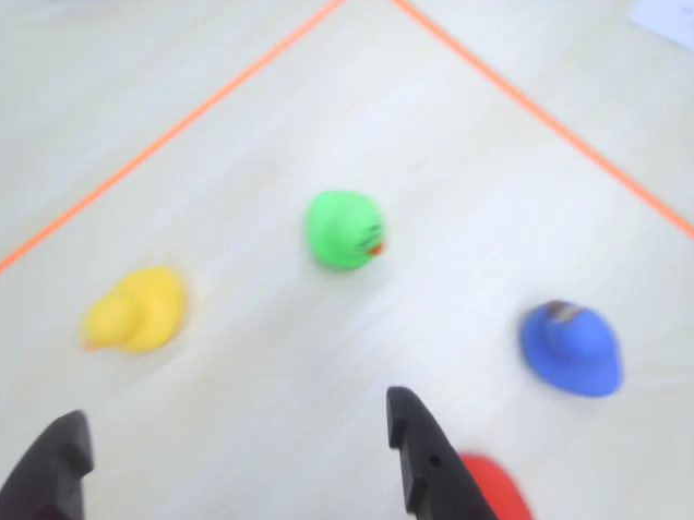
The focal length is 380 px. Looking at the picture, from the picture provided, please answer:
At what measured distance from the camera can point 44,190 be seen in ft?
0.864

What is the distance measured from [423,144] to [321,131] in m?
0.079

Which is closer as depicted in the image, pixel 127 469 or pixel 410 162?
pixel 127 469

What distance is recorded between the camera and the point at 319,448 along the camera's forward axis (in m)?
0.216

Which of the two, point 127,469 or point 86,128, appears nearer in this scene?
point 127,469

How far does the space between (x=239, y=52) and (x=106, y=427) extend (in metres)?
0.296

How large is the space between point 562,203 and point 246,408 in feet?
0.842

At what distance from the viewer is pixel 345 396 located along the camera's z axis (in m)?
0.230

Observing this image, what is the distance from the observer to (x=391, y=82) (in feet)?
1.037

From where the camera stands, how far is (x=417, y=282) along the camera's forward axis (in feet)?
0.875

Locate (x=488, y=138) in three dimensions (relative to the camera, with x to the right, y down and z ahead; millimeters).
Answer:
(105, -90, 300)

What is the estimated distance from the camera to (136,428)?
219 mm

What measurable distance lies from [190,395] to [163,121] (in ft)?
0.674

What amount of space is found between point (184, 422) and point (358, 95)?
0.886 ft

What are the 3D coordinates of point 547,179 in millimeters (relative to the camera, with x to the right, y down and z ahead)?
(142, -57, 289)

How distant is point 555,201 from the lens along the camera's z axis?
0.933 feet

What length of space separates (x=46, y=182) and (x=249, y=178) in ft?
0.486

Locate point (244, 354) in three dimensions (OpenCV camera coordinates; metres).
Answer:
(-0.067, 0.062, 0.240)

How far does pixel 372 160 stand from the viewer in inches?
11.57

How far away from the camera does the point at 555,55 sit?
1.057 ft
